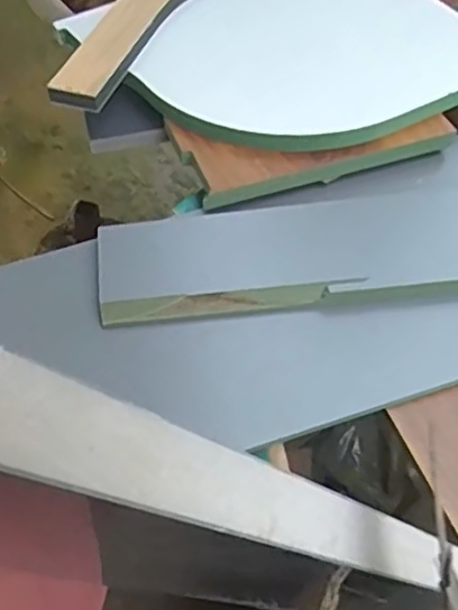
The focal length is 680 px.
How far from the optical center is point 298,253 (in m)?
0.616

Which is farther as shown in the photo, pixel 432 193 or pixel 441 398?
pixel 432 193

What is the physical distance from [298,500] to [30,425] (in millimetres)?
79

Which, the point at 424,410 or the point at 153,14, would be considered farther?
the point at 153,14

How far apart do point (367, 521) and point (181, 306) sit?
1.221ft

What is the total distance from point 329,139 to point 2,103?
116.8 centimetres

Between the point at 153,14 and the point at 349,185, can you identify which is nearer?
the point at 349,185

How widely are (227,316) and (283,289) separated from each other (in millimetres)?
50

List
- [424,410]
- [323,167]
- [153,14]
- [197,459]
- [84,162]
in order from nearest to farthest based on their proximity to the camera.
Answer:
[197,459] → [424,410] → [323,167] → [153,14] → [84,162]

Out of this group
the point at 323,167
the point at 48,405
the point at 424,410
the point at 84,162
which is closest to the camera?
the point at 48,405

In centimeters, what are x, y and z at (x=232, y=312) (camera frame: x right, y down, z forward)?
(0.3, 0.6, 54.5)

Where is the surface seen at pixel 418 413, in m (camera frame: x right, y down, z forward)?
(0.139, 0.081, 0.512)

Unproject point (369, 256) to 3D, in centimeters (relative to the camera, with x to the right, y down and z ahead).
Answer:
(12.5, -4.3, 62.5)

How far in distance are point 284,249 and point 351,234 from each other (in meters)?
0.064

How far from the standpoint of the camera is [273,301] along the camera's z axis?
1.803 ft

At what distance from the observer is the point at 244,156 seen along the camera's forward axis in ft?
2.060

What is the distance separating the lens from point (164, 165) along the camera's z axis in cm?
139.7

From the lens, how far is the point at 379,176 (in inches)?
25.48

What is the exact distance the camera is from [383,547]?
0.609 feet

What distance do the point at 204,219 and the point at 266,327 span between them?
12.1 centimetres

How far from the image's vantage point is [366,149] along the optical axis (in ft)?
2.094

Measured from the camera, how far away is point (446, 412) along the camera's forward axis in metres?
0.514

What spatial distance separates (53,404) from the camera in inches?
3.75
